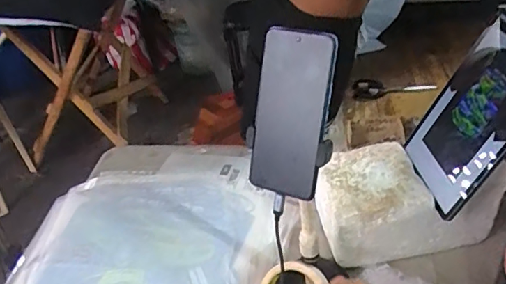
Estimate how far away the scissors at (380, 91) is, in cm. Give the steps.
Opposite edges: (352, 88), (437, 88)
Physical size across the line of sight ≈ 19.0 cm
Apparent size = 437 − 352 = 85 px
Focal length ≈ 510 px
Distance = focal length × physical size ÷ apparent size = 510 × 19.0 ÷ 85 = 114.0 cm
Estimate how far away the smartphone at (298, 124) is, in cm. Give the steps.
Opposite edges: (302, 31), (287, 195)
Physical size across the line of sight ≈ 16.4 cm
Apparent size = √((302 − 287)² + (195 − 31)²) = 165 px
Distance = focal length × physical size ÷ apparent size = 510 × 16.4 ÷ 165 = 50.7 cm
